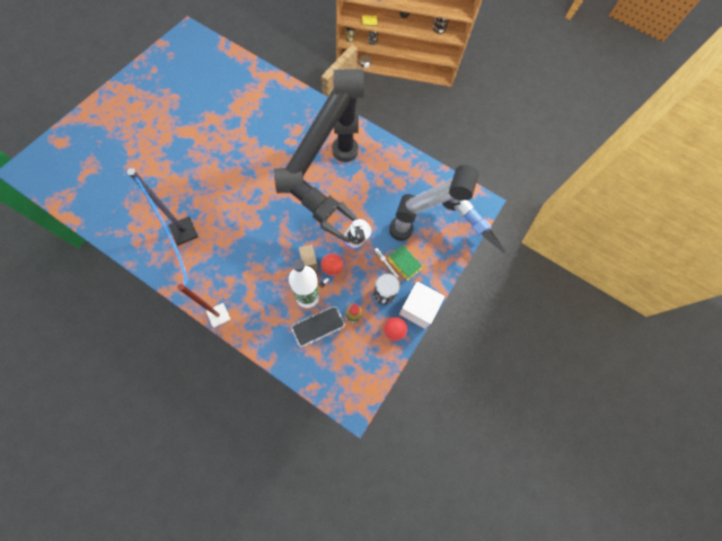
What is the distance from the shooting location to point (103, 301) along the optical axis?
2.01 meters

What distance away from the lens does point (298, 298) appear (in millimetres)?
1159

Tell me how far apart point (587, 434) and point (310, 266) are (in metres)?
1.68

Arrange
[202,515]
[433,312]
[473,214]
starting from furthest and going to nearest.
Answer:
[202,515]
[473,214]
[433,312]

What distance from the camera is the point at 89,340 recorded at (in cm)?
193.6

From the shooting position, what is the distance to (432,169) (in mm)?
1457

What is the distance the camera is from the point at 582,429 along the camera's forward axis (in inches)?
75.62

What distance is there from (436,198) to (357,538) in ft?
5.11

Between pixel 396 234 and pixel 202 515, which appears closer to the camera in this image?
pixel 396 234

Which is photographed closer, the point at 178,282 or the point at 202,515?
the point at 178,282

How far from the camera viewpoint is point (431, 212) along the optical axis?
1394mm

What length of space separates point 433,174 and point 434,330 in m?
0.92

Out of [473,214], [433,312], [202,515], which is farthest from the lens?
[202,515]

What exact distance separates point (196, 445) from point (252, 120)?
1.49 m

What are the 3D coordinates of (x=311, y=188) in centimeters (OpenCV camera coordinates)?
(-14.9, -24.8, 115.9)

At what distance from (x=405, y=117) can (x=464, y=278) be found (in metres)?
1.15

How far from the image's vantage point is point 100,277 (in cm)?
204.9

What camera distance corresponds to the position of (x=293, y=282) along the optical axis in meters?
1.06

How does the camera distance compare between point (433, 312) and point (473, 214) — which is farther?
point (473, 214)

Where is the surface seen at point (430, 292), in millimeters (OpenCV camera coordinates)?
(218, 69, 1202)

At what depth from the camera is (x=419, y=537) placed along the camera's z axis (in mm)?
1727

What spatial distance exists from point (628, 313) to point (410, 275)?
161.5 centimetres

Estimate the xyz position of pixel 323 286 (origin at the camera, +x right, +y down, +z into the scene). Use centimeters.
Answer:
(-12.6, 5.5, 127.4)
